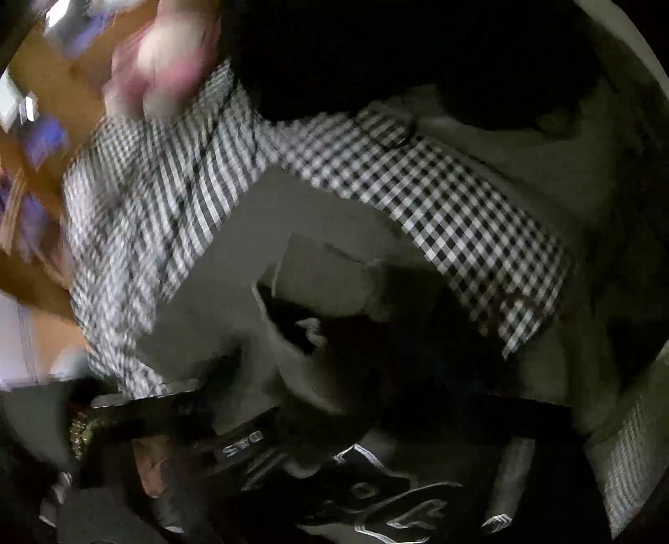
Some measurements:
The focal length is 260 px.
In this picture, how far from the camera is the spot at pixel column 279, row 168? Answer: 32.7 cm
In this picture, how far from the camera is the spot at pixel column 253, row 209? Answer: 31.3 cm
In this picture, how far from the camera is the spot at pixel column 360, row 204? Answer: 29.0 cm
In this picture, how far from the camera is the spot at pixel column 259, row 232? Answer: 30.0 cm
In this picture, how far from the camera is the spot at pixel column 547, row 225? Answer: 22.9 cm
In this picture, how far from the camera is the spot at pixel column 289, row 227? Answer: 29.4 cm
